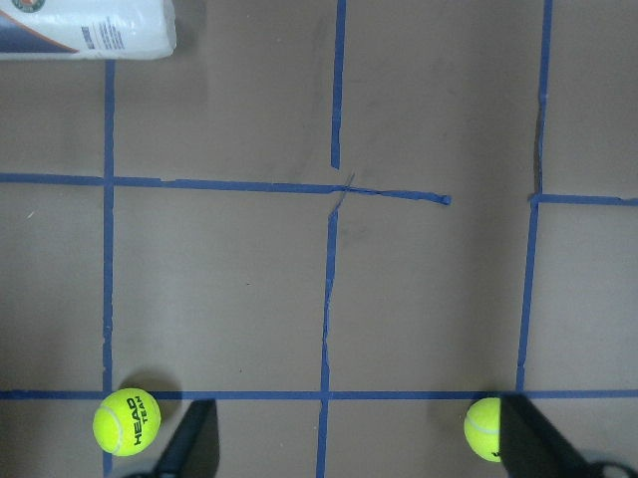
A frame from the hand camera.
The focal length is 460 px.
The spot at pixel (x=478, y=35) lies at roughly 0.520 meters from the camera.
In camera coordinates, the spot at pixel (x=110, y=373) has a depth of 0.515 meters.
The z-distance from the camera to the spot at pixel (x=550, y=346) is 0.560 meters.
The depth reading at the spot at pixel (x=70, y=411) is 0.515 meters.
